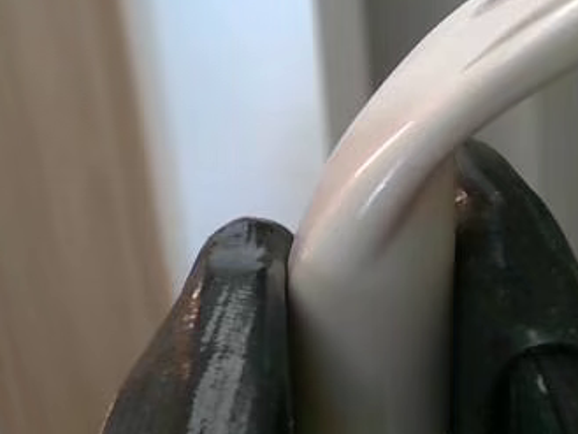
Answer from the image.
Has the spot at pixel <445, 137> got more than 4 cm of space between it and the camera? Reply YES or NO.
YES
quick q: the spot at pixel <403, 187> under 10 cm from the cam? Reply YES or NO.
YES
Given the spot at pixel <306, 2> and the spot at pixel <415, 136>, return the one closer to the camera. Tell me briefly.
The closer one is the spot at pixel <415, 136>.
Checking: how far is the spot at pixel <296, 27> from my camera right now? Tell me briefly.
Roughly 109.9 cm from the viewpoint.
